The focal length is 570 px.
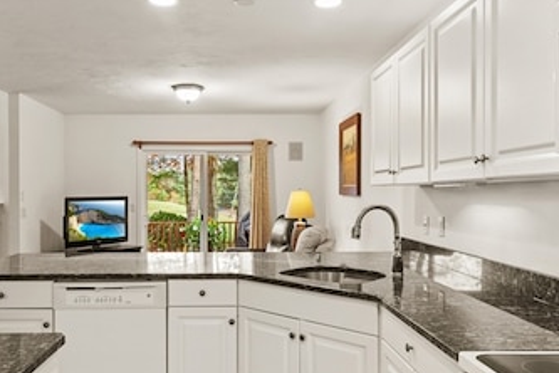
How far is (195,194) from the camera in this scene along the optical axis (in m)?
7.55

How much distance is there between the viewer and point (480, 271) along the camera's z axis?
8.88 ft

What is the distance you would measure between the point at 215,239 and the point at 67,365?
4661 mm

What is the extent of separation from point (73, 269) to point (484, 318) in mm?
2108

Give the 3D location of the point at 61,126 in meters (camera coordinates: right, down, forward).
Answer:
(-2.80, -0.76, 7.05)

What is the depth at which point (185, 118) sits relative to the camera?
24.5 feet

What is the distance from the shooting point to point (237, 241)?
760 centimetres

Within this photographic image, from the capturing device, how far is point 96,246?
669 centimetres

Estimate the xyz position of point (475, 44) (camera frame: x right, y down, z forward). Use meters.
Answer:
(0.71, -0.52, 2.13)

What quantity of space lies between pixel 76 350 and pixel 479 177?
7.14 ft

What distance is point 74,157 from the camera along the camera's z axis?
285 inches

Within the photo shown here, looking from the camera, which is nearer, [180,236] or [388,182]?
[388,182]

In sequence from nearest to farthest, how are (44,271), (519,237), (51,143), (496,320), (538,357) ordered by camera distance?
(538,357) → (496,320) → (519,237) → (44,271) → (51,143)

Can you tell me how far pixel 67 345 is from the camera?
2.92m

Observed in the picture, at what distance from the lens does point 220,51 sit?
409 cm

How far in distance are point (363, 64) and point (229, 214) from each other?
11.7 ft

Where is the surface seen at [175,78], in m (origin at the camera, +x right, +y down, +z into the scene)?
(-0.94, -0.97, 5.00)

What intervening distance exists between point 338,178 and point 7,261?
12.2ft

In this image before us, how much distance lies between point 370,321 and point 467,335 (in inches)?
27.5

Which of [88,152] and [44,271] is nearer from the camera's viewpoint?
[44,271]

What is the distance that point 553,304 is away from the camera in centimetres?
211

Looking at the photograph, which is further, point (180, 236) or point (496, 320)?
point (180, 236)

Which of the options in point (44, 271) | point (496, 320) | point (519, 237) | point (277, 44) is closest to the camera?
point (496, 320)
